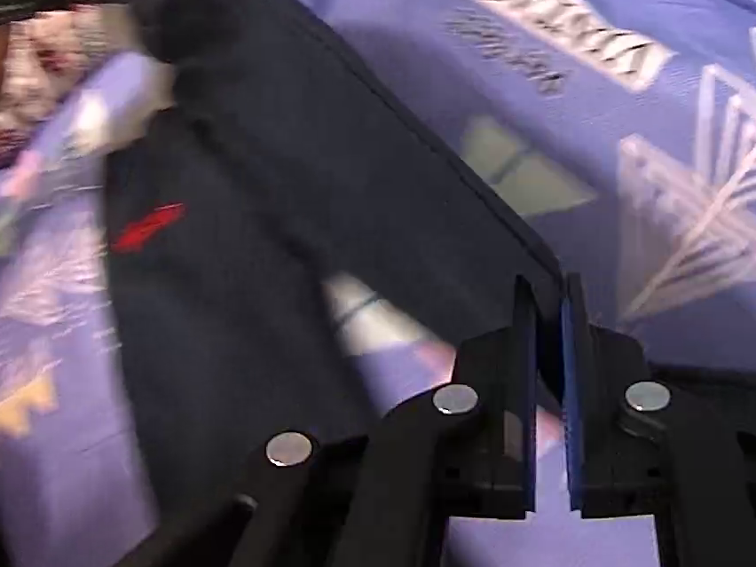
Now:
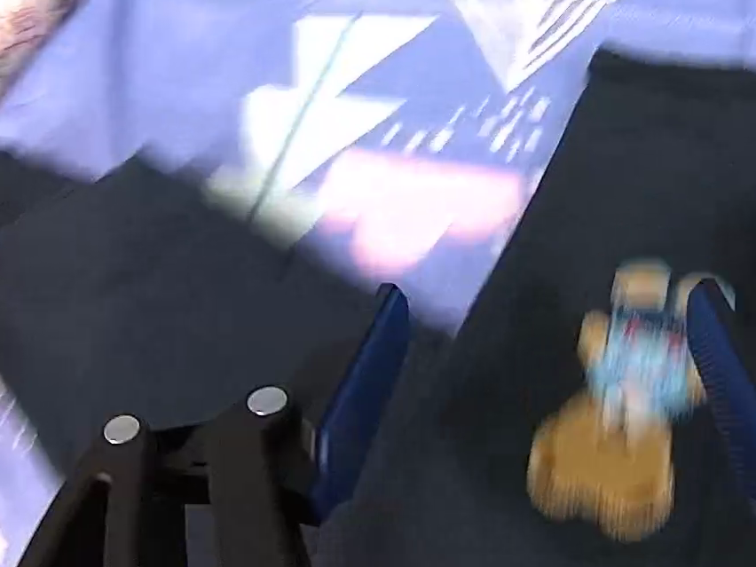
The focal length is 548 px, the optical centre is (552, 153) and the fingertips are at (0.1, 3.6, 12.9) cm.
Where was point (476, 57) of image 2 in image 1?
[612, 266]
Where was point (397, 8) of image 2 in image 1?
[568, 165]
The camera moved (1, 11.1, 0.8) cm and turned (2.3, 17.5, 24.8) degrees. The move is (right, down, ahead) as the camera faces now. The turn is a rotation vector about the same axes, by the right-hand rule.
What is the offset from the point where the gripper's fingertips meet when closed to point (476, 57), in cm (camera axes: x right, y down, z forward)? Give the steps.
Match in image 1: (612, 266)
Lens distortion: small
Corrected for the turn = (612, 266) rotated by (-2.3, -17.5, -24.8) degrees = (496, 289)
Parallax in y = 289 - 57 = 232 px
Pixels from centre = 289 - 153 = 136 px
Depth = (focal length * move down - pixels from centre * move ahead) / parallax = (548 * 11.1 - 136 * 0.8) / 232 = (6082.8 - 108.8) / 232 = 5974 / 232 = 25.8 cm
Right of the camera = (x - centre x) * depth / focal length = (476 - 552) * 25.8 / 548 = -3.6 cm
Down from the camera = (y - centre y) * depth / focal length = (57 - 153) * 25.8 / 548 = -4.5 cm
Offset = (right, down, depth) - fingertips = (-3.6, -4.5, 25.8) - (0.1, 3.6, 12.9) = (-3.7, -8.1, 12.9) cm
Between the fingers? no
